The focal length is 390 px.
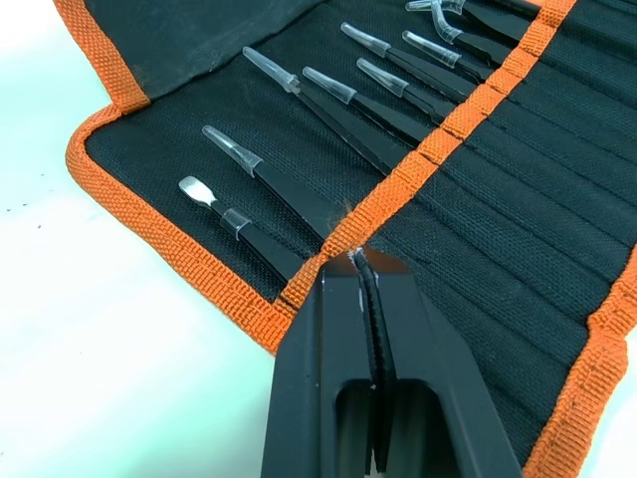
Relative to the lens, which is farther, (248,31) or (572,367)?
(248,31)

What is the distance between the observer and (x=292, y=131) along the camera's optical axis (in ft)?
0.44

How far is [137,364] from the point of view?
99 mm

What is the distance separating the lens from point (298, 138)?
0.433 ft

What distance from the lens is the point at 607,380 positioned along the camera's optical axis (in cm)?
9.0

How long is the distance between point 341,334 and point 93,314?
77mm

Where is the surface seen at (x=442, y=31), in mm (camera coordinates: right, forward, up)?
(49, 154, 82)

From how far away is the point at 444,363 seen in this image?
0.203 feet

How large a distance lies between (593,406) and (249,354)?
8.2 cm

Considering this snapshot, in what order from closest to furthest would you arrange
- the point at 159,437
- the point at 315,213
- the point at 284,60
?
the point at 159,437 → the point at 315,213 → the point at 284,60

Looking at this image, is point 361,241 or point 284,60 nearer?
point 361,241

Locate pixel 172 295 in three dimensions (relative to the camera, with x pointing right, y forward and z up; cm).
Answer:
(-4.0, 10.7, -1.6)

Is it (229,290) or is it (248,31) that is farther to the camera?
(248,31)

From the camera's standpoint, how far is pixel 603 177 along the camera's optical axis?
0.12m

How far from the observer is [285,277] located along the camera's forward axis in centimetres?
10.5

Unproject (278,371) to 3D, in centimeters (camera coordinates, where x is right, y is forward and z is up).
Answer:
(-0.7, 6.4, -2.2)

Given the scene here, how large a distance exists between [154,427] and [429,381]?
6.9cm

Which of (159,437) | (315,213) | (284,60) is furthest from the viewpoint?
(284,60)

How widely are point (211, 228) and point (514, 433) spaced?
0.09 meters

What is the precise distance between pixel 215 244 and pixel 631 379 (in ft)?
0.37

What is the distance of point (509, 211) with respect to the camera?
0.12m

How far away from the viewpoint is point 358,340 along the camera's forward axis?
0.06 m

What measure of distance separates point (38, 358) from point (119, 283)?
0.087 ft
